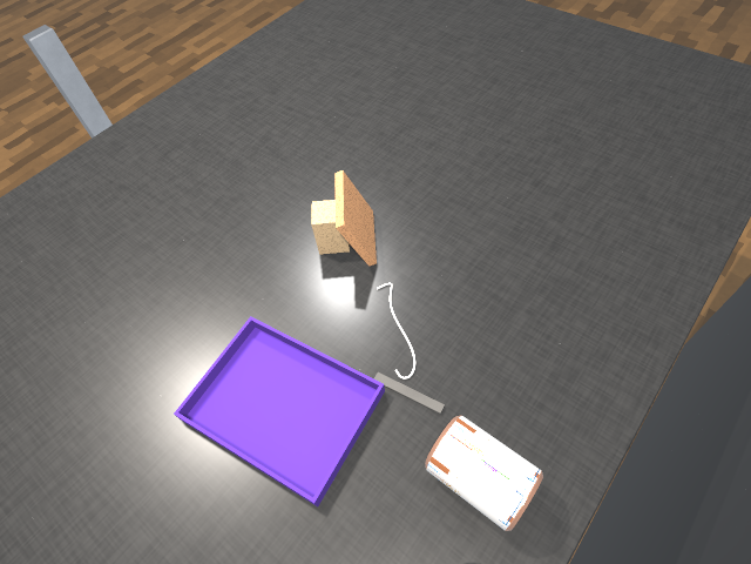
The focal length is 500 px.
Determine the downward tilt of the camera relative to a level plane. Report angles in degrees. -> 56 deg
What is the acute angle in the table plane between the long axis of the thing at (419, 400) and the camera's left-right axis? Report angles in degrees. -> 29 deg
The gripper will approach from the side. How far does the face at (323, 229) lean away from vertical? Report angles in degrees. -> 1 deg
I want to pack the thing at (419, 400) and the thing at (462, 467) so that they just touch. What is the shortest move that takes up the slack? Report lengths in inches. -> 1 inch
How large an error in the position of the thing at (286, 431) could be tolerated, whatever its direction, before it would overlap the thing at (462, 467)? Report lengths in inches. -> 4 inches
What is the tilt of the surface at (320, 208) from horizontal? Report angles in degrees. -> 0 deg
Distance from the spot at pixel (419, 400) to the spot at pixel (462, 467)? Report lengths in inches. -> 5 inches
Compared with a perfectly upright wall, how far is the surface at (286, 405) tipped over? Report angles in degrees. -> 90 deg
